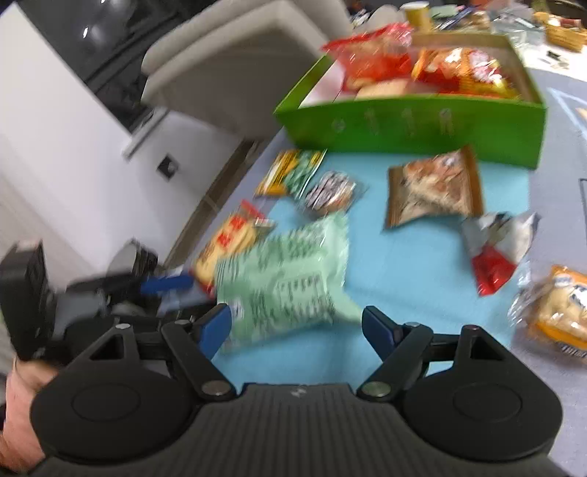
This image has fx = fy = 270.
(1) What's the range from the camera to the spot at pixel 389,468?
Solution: Around 3.2 centimeters.
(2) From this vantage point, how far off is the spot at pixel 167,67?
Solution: Roughly 52.7 centimeters.
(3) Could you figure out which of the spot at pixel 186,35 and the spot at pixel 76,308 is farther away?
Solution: The spot at pixel 186,35 is farther.
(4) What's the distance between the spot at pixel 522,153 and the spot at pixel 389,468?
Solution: My estimate is 25.1 centimeters.
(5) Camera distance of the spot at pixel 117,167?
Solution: The spot at pixel 117,167 sits about 85.8 centimeters away.
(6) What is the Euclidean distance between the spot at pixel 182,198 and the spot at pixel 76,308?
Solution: Looks like 105.3 centimeters.
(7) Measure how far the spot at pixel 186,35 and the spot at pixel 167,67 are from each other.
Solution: About 10.0 centimeters, straight-line.
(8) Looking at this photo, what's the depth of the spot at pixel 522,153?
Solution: It's about 16.5 centimeters away.
